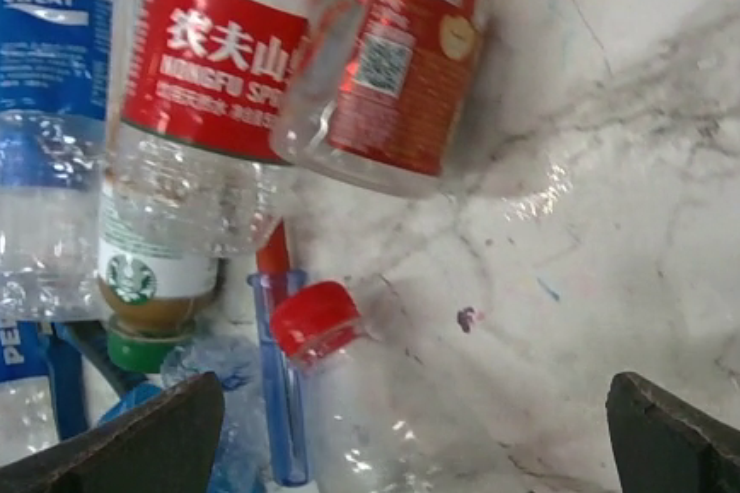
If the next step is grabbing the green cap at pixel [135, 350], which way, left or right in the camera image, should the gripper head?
left
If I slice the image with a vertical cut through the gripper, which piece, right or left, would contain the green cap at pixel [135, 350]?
left
